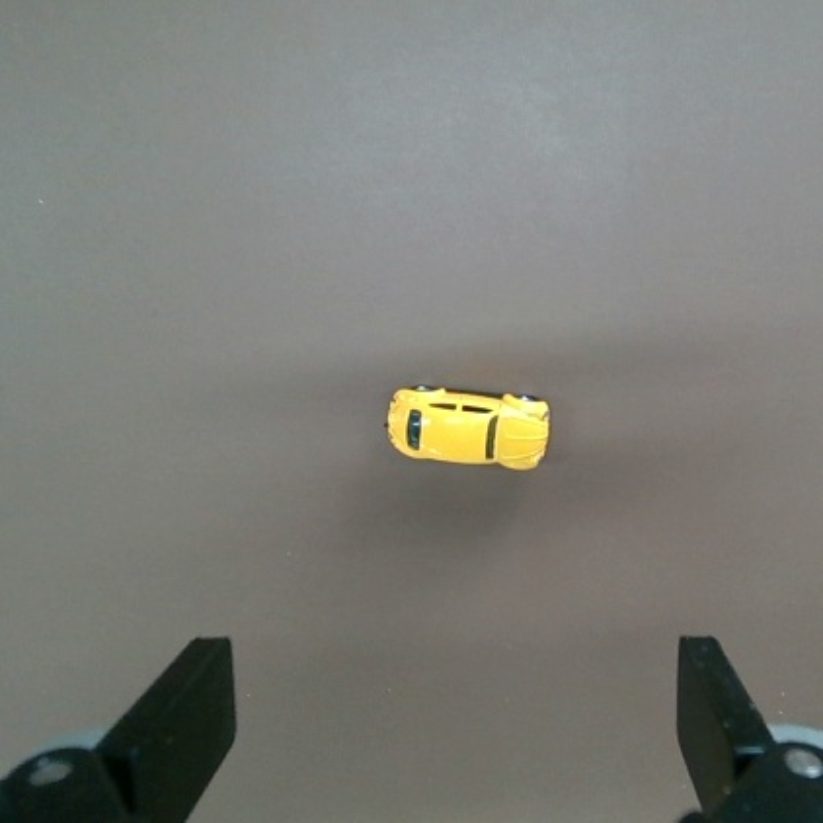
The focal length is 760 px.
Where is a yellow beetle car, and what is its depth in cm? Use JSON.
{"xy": [449, 426], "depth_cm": 47.7}
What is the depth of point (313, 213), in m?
0.49
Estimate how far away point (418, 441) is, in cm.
48.3
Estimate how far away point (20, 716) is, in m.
0.55
